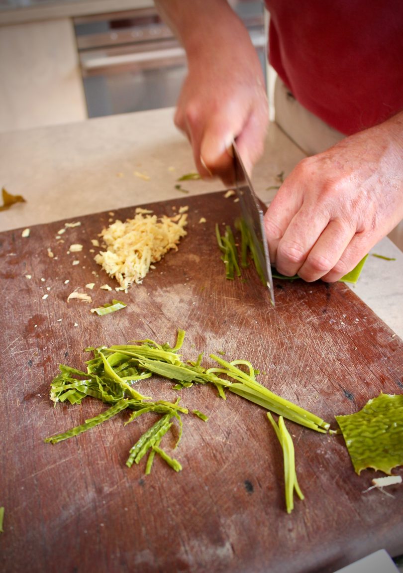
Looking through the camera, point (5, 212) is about 0.957 metres away.
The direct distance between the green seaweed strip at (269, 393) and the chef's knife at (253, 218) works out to 0.184 metres.
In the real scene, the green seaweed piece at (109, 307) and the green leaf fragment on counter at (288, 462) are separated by 0.238 metres, point to point.
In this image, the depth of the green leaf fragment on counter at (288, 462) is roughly 0.599 metres.
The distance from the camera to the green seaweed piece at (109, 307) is 0.751 metres.
